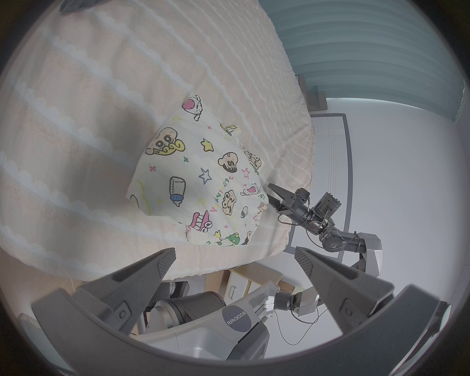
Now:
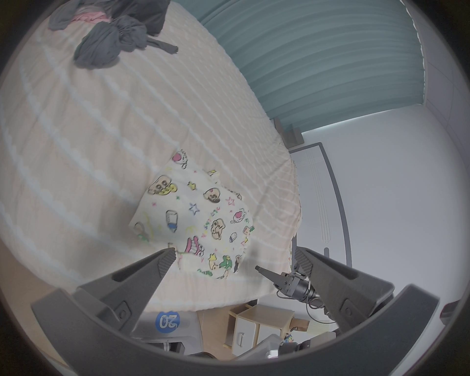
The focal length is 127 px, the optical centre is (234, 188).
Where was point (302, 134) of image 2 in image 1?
[327, 99]
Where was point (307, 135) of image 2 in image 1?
[332, 102]
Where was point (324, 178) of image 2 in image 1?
[341, 153]
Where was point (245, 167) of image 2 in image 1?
[266, 125]
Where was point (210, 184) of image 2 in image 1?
[228, 144]
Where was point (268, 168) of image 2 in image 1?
[288, 129]
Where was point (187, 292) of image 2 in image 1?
[195, 262]
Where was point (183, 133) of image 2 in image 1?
[198, 74]
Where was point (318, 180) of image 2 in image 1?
[334, 153]
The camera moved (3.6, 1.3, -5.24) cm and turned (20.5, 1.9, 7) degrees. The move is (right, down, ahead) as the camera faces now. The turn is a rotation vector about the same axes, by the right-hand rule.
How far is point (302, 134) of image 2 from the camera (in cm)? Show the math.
In image 1: (327, 99)
Lens distortion: too large to triangulate
Estimated depth ~ 157.9 cm
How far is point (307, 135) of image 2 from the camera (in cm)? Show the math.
In image 1: (332, 102)
Lens distortion: too large to triangulate
Estimated depth ~ 151.8 cm
